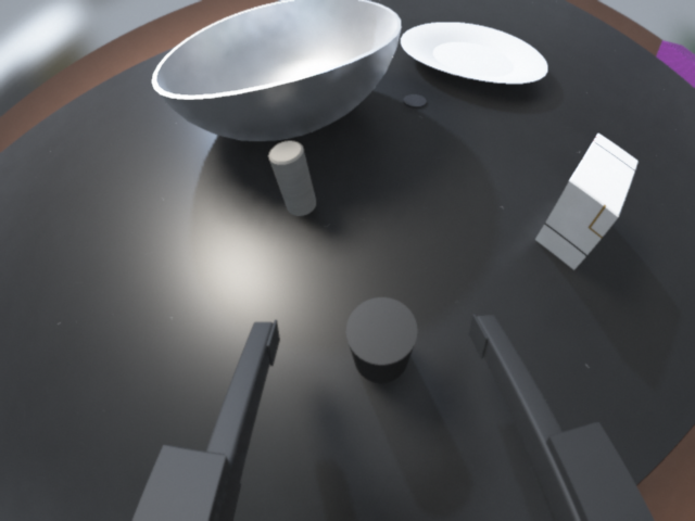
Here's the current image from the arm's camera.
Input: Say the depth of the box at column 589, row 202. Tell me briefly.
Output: It's 139 millimetres away.
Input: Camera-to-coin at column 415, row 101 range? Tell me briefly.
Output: The depth is 267 millimetres.
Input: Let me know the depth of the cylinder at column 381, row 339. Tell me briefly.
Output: Depth: 124 millimetres.
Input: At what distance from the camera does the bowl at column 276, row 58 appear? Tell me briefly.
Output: I'd estimate 297 millimetres.
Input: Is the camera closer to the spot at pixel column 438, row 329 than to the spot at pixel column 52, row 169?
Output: Yes
